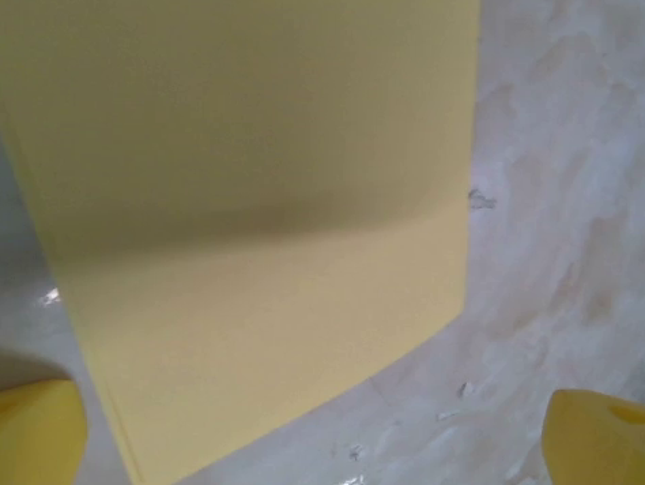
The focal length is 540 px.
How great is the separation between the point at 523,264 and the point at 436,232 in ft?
0.17

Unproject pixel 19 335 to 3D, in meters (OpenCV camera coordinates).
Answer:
(-0.048, 0.015, 0.083)

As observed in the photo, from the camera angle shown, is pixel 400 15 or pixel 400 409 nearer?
pixel 400 15

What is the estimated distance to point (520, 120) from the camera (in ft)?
0.47

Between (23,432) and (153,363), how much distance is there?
0.03 metres

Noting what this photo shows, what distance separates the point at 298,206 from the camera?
0.352 ft

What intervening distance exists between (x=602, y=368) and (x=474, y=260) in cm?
15.0

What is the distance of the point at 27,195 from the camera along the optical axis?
0.249ft

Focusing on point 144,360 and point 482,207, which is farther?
point 482,207

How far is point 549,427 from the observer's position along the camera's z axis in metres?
0.10

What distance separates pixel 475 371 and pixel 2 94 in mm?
159

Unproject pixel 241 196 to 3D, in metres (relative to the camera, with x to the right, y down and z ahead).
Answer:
(-0.015, -0.008, 0.098)

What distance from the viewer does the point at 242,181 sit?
0.10 meters

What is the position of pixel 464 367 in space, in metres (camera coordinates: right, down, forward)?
(0.046, 0.040, 0.176)

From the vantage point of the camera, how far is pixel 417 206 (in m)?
0.13

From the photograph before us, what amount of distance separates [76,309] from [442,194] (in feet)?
0.29

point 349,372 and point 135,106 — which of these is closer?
point 135,106

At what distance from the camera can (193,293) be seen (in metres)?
0.10

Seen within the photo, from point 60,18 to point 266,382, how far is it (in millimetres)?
84

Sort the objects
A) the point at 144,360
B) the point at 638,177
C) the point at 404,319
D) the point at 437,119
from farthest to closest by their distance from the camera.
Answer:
the point at 638,177
the point at 404,319
the point at 437,119
the point at 144,360

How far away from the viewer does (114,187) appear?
0.273 ft

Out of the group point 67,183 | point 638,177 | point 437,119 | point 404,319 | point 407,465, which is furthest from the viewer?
point 638,177

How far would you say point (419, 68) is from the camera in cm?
11.3
